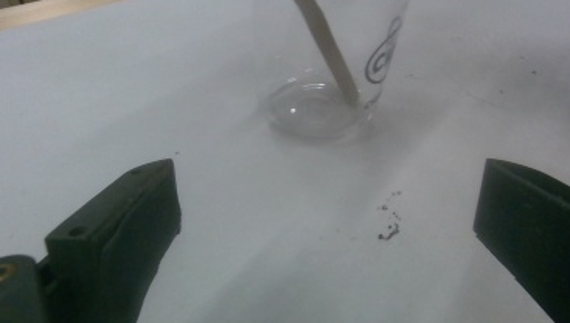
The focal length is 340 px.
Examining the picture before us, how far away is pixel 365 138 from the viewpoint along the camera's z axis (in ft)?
0.633

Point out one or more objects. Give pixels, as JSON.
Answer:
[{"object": "cup", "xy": [328, 67]}]

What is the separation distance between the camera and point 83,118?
196mm

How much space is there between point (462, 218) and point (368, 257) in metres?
0.052

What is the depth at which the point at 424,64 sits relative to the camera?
0.816 feet

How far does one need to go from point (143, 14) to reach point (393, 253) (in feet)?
0.905

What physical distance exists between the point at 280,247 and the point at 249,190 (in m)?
0.034

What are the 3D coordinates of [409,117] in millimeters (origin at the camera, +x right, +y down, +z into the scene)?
(77, -28, 207)

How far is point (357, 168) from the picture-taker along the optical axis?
177mm

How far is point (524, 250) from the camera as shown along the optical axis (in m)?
0.066

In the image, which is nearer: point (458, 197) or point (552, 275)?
point (552, 275)

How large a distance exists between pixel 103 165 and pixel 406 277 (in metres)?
0.154

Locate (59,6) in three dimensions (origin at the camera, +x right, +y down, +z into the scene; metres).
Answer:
(-0.228, -0.157, 0.340)

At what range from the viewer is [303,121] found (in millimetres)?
190

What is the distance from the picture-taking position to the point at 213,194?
16.4 centimetres

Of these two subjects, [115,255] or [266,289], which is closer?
[115,255]

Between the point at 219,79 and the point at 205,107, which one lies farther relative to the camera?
the point at 219,79

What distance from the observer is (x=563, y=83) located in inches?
9.39
